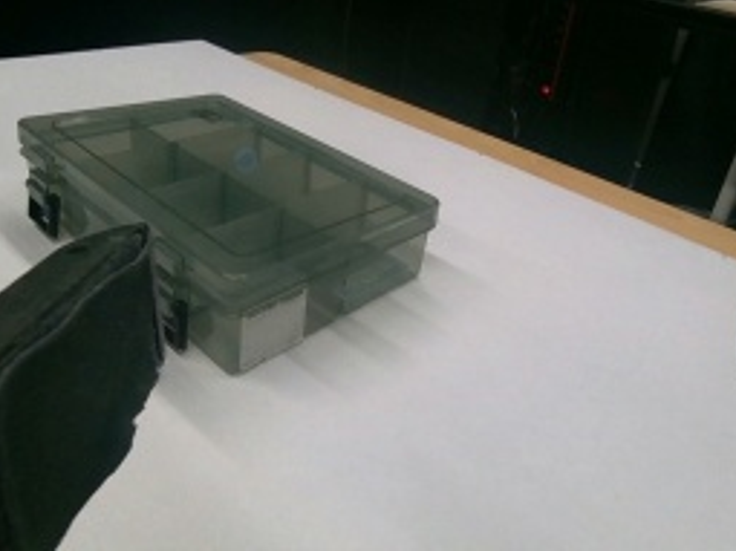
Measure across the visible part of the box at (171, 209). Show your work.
True span ≈ 20.3 cm
Edges: (22, 138), (365, 302)
Span in pixels = √((365 − 22)² + (302 − 138)²) = 380 px
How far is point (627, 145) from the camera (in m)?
1.905
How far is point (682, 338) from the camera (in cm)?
32.7
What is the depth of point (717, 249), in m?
0.464
